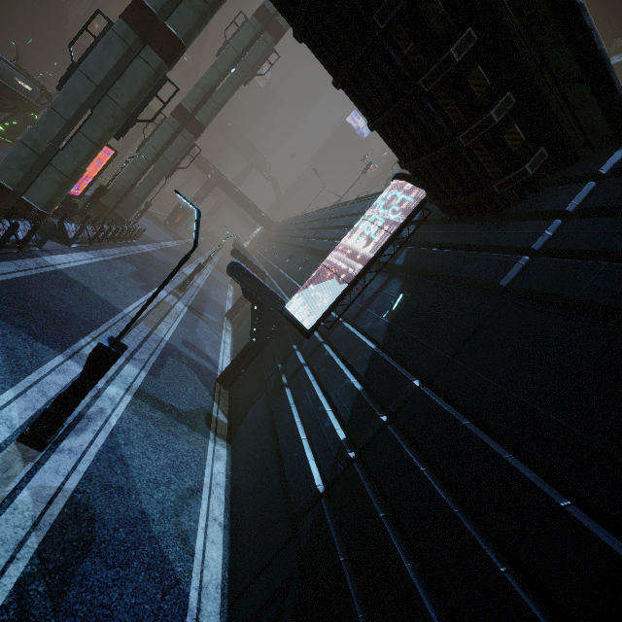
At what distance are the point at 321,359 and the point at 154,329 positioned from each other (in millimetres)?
8938

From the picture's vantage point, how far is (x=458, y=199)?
25.6ft

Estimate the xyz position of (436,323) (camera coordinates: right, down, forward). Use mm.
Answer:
(2803, 271, 6926)

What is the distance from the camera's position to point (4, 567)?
4445mm

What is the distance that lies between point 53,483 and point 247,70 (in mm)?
26529

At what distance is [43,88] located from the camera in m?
24.1

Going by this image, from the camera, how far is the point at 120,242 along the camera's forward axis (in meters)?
21.6

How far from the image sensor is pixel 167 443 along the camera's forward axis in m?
8.83

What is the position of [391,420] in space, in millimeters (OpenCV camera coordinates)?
(1576, 2149, 6113)

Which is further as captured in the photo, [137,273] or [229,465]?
[137,273]

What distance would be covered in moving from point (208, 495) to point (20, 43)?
203 ft

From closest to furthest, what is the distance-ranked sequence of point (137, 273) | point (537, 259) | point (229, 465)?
point (537, 259) < point (229, 465) < point (137, 273)

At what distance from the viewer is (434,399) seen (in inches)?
211

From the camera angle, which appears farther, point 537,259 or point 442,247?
point 442,247

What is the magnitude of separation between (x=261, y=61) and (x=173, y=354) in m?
22.3

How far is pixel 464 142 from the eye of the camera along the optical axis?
639cm

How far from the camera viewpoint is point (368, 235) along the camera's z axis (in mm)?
13523

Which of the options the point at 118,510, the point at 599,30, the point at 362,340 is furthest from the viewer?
the point at 599,30

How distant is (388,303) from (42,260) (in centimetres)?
1327

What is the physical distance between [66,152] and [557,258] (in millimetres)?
16883

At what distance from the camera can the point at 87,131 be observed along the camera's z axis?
1262 cm

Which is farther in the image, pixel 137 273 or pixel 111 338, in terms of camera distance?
pixel 137 273

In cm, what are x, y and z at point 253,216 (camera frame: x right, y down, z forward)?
(-1073, -1759, 5772)
